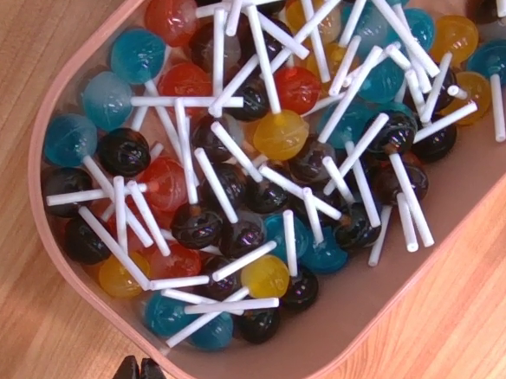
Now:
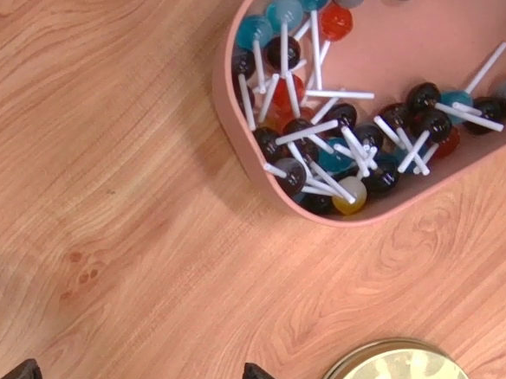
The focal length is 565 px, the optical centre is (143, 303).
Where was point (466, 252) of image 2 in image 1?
[385, 363]
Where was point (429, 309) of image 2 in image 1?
out of view
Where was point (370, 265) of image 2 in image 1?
out of view
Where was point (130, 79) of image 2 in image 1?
out of view
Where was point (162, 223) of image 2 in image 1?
out of view
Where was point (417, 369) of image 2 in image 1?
out of view
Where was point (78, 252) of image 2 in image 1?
out of view
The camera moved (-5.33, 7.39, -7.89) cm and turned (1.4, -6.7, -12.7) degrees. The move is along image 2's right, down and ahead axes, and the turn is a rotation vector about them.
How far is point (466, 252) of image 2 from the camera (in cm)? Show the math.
In image 1: (385, 363)
Lens distortion: small
Corrected for the turn = (385, 363) rotated by (-1.4, 6.7, 12.7) degrees = (446, 443)
Shift in y = 443 - 252 = 191 px
Pixels from centre = 443 - 303 = 140 px
Depth = (focal length * move down - pixels from centre * move ahead) / shift = (565 * 7.39 - 140 * (-7.89)) / 191 = (4175.35 - (-1104.6)) / 191 = 5279.95 / 191 = 27.6 cm
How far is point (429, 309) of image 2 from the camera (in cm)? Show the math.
In image 1: out of view, so can't triangulate
Depth by eye ~ 27.9 cm
